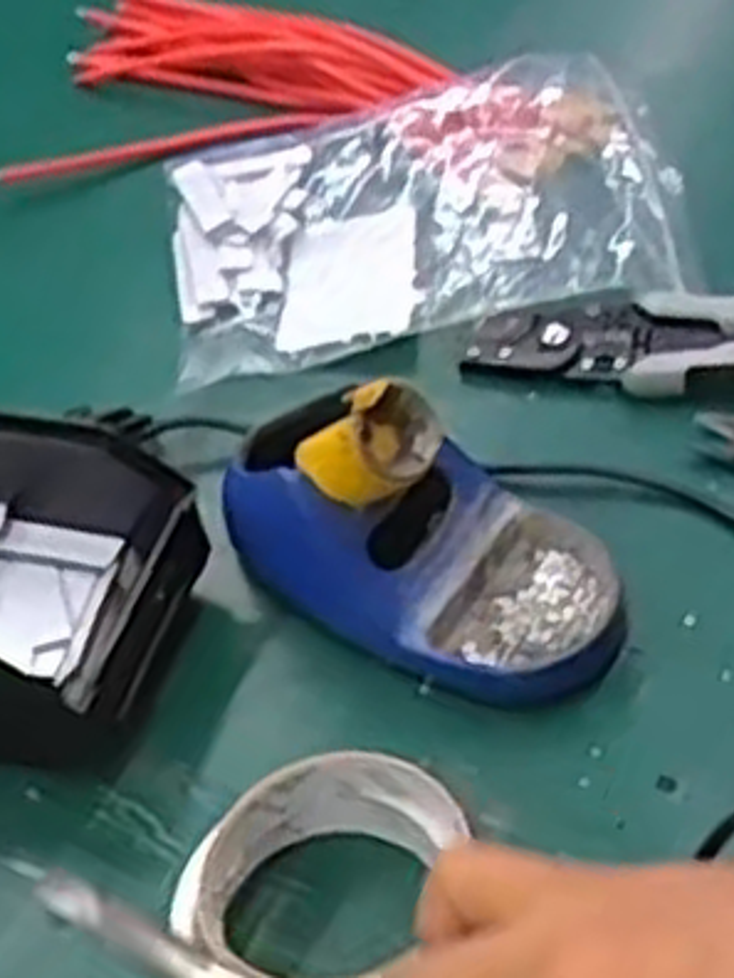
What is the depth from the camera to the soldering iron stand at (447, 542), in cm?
58.1
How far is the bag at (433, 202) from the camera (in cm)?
74.3
